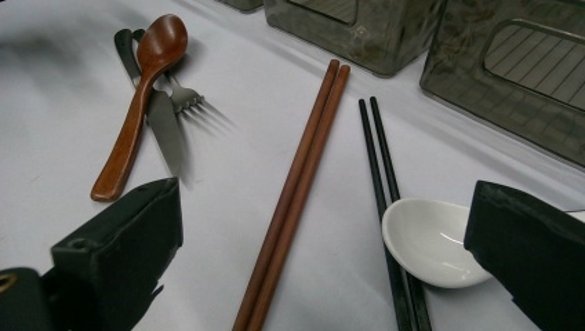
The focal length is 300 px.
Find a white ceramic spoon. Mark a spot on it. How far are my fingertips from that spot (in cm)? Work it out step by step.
Where the fingertips would meet: at (315, 188), depth ≈ 11.2 cm
White ceramic spoon: at (422, 224), depth ≈ 14.3 cm
Forward = object depth - fingertip depth = 14.3 - 11.2 = 3.1 cm
Right of the fingertips ≈ 5.4 cm
Down from the fingertips ≈ 1.9 cm
Total distance = sqrt(forward^2 + right^2 + down^2) = sqrt(3.1^2 + 5.4^2 + 1.9^2) = 6.5 cm
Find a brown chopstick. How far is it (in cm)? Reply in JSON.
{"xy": [273, 233], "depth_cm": 15.3}
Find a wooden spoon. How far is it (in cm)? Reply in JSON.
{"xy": [163, 44], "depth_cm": 24.7}
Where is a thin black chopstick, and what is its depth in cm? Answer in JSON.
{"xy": [415, 286], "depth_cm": 13.0}
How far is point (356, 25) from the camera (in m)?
0.215
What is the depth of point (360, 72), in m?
0.234
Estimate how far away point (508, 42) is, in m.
0.156
